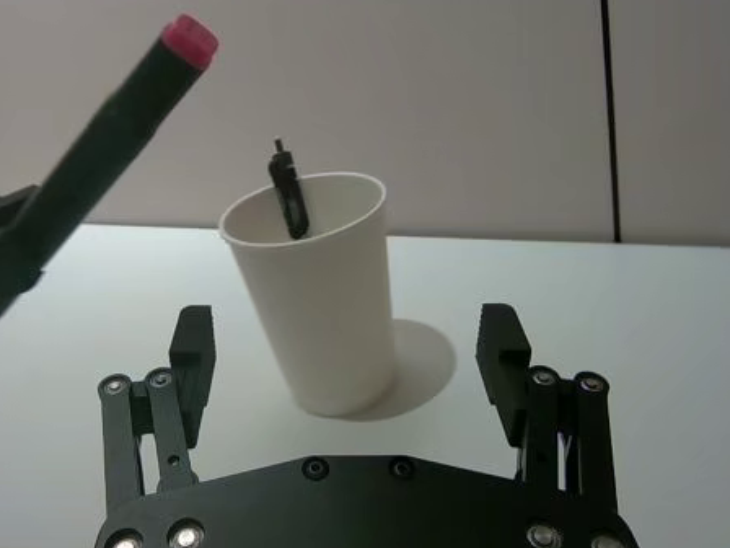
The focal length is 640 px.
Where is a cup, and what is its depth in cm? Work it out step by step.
Location: (320, 286)
Endpoints: (251, 299), (389, 290)
Size in the image = sqrt((389 - 251)**2 + (299 - 290)**2) = 138 px
True size ~ 7.1 cm
Distance = focal length * true size / size in the image = 640 * 7.1 / 138 = 32.9 cm
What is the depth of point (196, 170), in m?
0.613
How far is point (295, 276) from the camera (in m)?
0.302
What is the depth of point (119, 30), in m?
0.580
